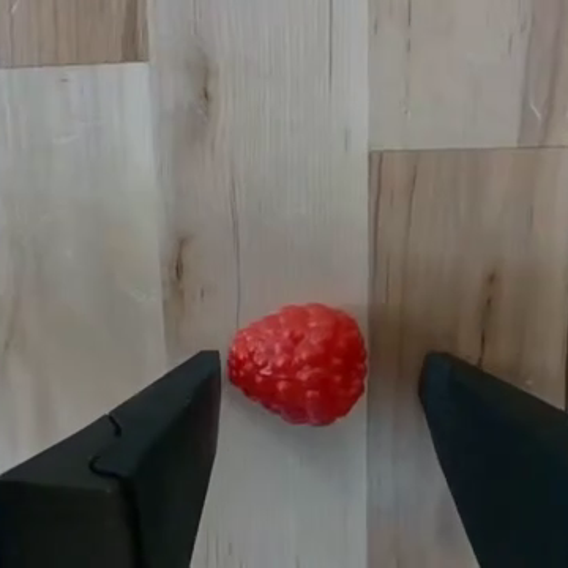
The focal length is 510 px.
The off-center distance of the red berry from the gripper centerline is 0.3 inches to the left.
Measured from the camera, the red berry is 3.8 inches away.
